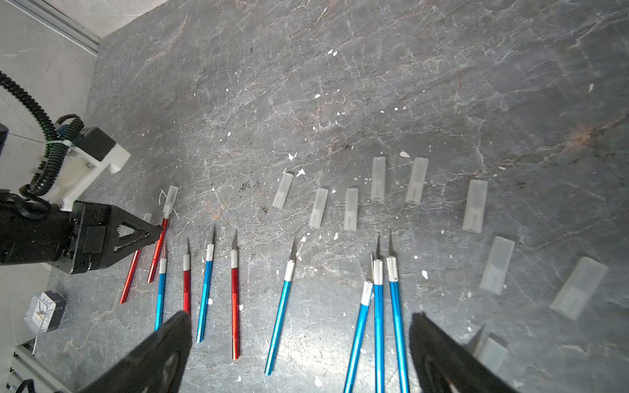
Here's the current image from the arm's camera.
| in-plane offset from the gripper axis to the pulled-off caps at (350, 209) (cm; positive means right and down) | (4.7, 2.3) |
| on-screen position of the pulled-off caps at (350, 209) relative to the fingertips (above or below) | above |
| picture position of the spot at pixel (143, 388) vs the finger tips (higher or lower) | lower |
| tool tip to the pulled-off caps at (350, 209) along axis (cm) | 13.3 |
